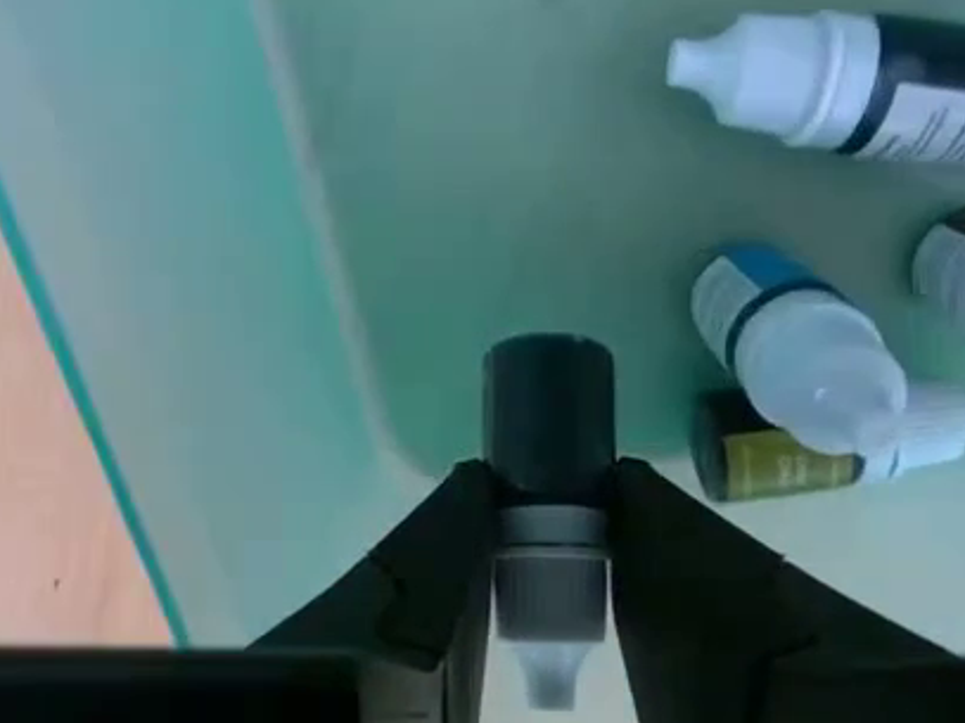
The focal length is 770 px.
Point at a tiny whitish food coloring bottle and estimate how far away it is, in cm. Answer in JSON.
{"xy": [868, 86], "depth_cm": 9.5}
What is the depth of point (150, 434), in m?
0.141
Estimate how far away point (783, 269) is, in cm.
11.0
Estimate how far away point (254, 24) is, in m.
0.113
